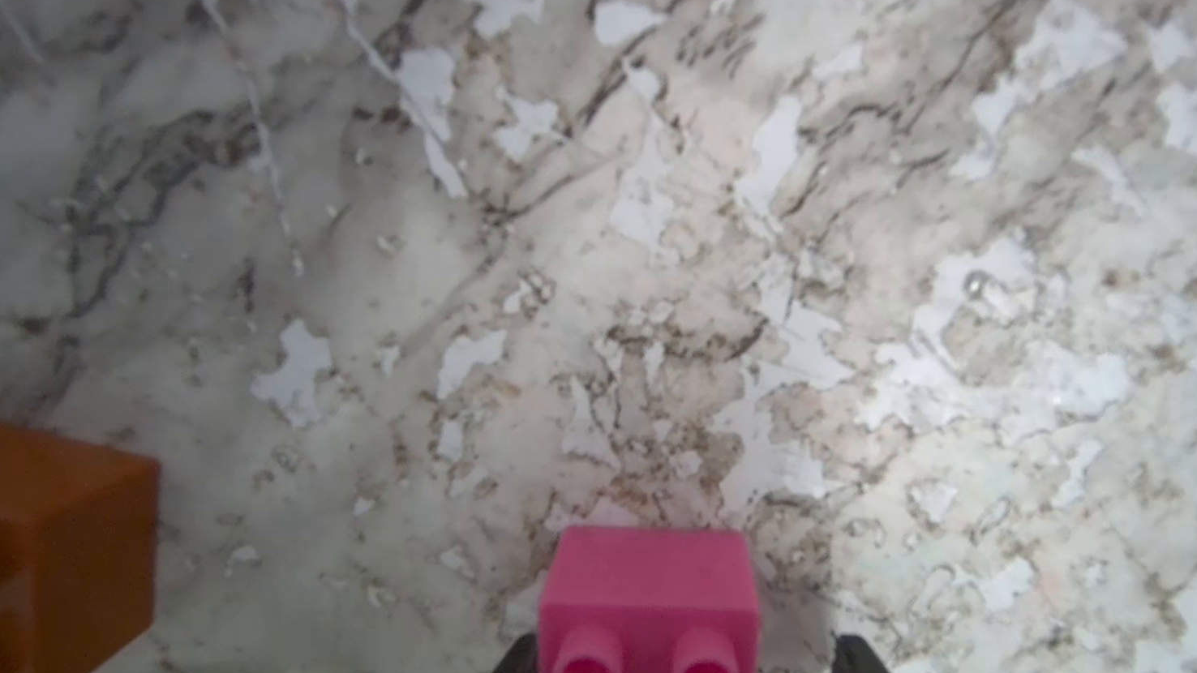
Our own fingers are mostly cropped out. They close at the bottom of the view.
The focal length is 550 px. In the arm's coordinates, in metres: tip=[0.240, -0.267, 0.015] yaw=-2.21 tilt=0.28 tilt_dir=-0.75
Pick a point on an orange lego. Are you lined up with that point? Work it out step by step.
Orange lego: pixel (66, 556)
Going straight down, the gripper lands at: (682, 657)
Offset right in the image: about -0.089 m
Offset up in the image: about 0.026 m
Image right, in the arm's axes = (cos(yaw), sin(yaw)) = (cos(-2.21), sin(-2.21)) = (-0.597, -0.803)
Image up, in the arm's axes = (-sin(yaw), cos(yaw)) = (0.803, -0.597)
Move = offset right * image right + offset up * image up = -0.089 * (-0.597, -0.803) + 0.026 * (0.803, -0.597) = (0.074, 0.056) m
Goal = tip + move = (0.240, -0.267) + (0.074, 0.056) = (0.314, -0.211) m
Length of the move = sqrt(0.074^2 + 0.056^2) = 0.093 m
Lined up (within 0.02 m)? 0.093 >= 0.02, so no
